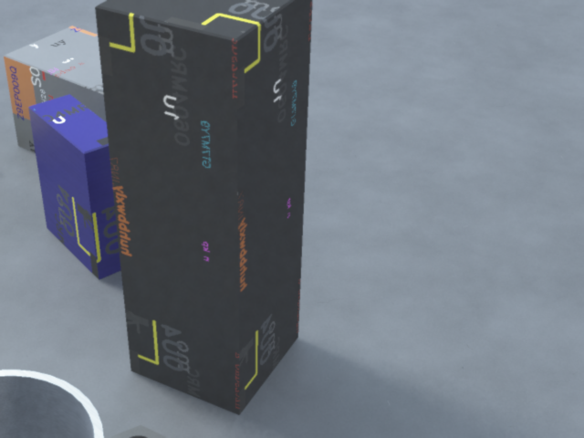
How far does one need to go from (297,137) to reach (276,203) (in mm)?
32

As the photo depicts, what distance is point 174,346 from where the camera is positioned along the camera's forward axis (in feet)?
1.486

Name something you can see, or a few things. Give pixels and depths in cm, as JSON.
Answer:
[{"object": "box", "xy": [77, 182], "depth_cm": 51.5}]

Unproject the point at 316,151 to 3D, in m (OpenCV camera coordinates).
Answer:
(0.018, -0.049, 0.672)

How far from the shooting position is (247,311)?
16.87 inches

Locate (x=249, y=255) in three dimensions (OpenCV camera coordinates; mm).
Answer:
(-19, 16, 411)

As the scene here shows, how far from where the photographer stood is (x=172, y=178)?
0.395 metres

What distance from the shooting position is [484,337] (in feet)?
1.677

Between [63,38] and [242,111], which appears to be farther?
[63,38]

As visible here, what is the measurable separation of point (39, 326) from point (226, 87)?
0.220 m

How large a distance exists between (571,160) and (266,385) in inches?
12.60

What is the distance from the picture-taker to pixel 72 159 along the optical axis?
50.8 cm

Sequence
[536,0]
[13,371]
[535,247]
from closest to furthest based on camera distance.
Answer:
1. [13,371]
2. [535,247]
3. [536,0]

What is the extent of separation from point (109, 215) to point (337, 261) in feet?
0.460

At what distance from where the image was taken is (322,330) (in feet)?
1.679

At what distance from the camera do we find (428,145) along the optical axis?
26.92 inches

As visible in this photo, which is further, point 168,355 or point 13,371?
point 168,355

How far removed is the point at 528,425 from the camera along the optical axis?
458 mm
